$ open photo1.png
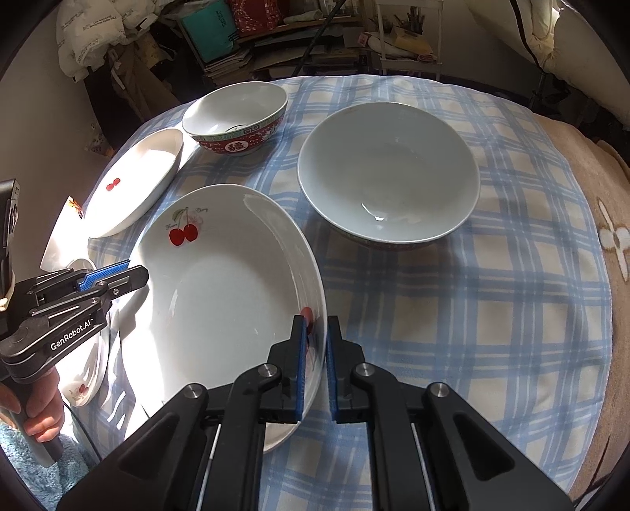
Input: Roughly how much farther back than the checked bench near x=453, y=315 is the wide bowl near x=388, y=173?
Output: 0.027 meters, approximately.
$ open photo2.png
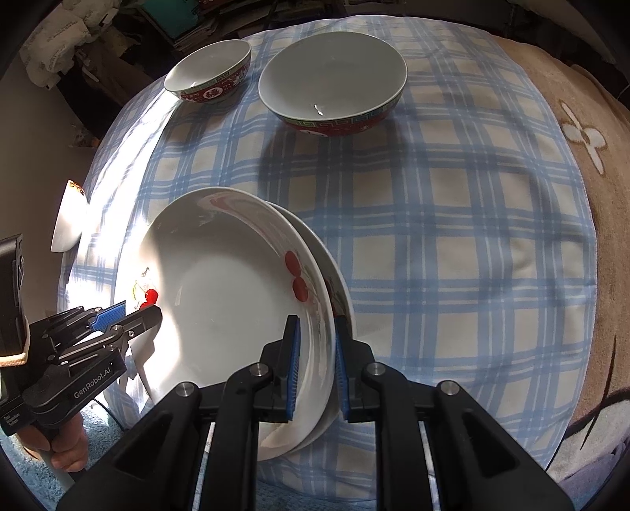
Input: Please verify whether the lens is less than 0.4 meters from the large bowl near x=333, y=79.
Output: Yes
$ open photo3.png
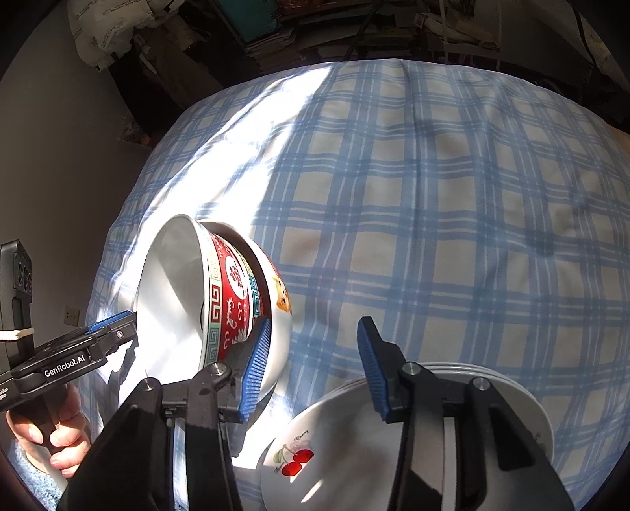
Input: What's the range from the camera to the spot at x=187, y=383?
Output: Roughly 0.072 meters.
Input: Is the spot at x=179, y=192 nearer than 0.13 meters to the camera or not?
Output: No
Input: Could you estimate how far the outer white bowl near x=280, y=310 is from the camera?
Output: The outer white bowl near x=280, y=310 sits about 0.129 meters away.
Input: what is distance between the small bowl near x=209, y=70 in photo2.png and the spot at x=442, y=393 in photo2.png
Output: They're about 0.393 meters apart.
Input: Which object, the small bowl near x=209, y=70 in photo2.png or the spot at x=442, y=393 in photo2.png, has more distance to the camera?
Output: The small bowl near x=209, y=70 in photo2.png.
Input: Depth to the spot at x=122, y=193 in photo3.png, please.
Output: Roughly 0.872 meters.
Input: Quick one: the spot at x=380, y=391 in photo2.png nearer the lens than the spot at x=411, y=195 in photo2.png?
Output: Yes
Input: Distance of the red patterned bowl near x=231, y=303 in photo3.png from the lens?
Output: Somewhere near 0.106 meters.
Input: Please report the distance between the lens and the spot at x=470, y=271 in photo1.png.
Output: Estimated at 0.138 meters.
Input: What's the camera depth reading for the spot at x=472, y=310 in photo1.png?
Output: Roughly 0.128 meters.
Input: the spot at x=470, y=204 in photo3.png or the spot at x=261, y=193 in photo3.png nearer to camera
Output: The spot at x=470, y=204 in photo3.png is nearer.
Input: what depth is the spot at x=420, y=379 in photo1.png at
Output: Maybe 0.122 meters.
